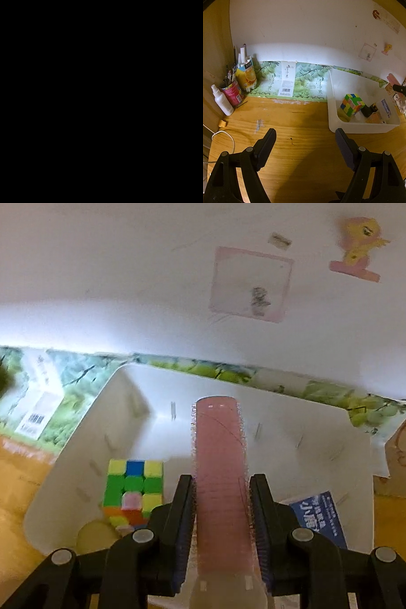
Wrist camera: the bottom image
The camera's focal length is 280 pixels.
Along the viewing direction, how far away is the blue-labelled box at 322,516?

Approx. 21.9 cm.

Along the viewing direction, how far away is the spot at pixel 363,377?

Approx. 27.7 cm.

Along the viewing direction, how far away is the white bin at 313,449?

Approx. 34.5 cm.

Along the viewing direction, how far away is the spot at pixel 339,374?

Approx. 28.4 cm.

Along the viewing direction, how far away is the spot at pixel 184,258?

Approx. 23.4 cm.

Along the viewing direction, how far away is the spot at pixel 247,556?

Approx. 8.7 cm.

